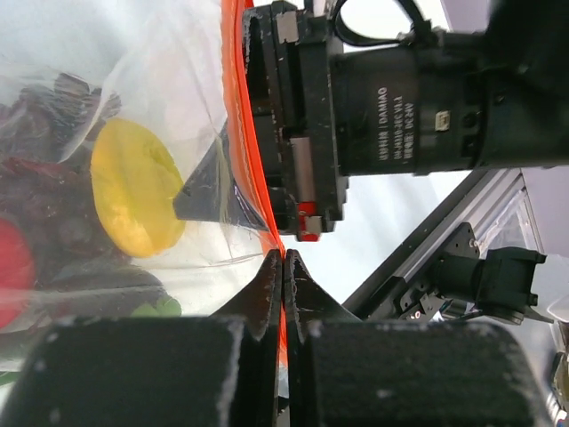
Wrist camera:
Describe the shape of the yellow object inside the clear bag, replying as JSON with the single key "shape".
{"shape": "oval"}

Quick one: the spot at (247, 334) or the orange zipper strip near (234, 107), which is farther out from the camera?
the orange zipper strip near (234, 107)

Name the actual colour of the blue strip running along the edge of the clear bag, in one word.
Orange

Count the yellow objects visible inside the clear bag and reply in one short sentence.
There is one yellow object in the bag.

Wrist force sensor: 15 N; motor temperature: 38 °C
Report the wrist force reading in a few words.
15 N

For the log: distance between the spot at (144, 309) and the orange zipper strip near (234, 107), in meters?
approx. 0.198 m

